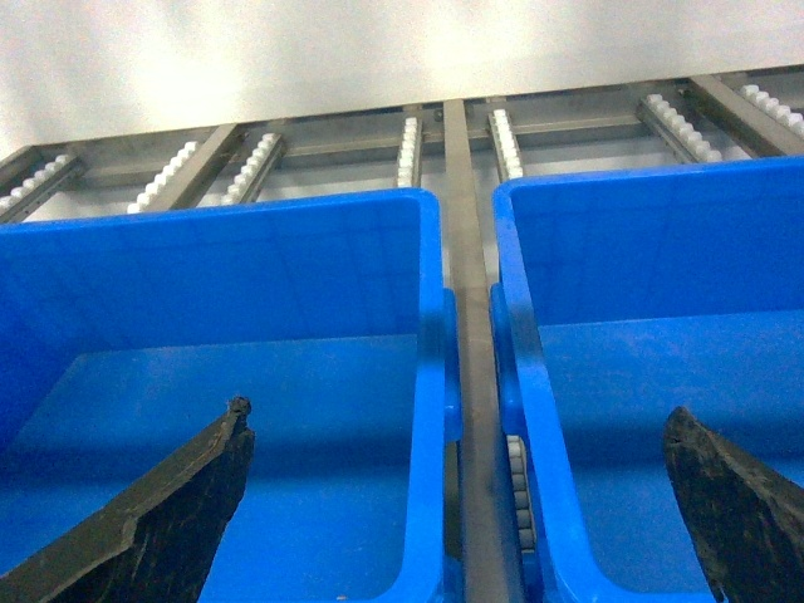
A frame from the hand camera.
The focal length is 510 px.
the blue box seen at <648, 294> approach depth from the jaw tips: 34.3 cm
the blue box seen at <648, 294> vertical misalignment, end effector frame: 14.5 cm down
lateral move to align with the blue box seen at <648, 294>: 20.6 cm to the right
